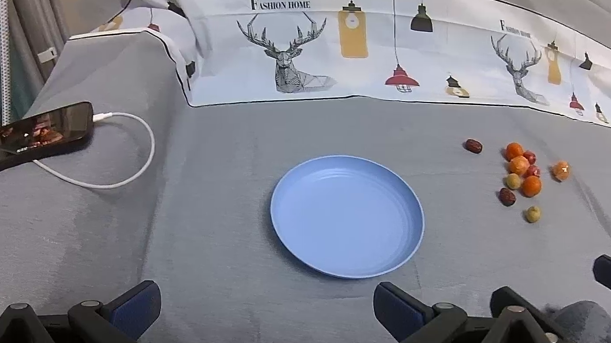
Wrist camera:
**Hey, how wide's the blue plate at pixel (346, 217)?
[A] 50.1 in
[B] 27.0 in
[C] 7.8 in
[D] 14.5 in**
[C]

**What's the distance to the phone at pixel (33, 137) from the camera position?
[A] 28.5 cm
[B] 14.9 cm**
[A]

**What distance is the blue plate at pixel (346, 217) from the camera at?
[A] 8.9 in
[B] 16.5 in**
[B]

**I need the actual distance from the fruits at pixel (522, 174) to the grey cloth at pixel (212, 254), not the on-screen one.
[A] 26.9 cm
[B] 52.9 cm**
[B]

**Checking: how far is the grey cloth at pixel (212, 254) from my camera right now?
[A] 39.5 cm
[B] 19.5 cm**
[A]

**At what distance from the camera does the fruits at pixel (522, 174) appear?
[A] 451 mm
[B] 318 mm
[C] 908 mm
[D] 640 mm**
[A]

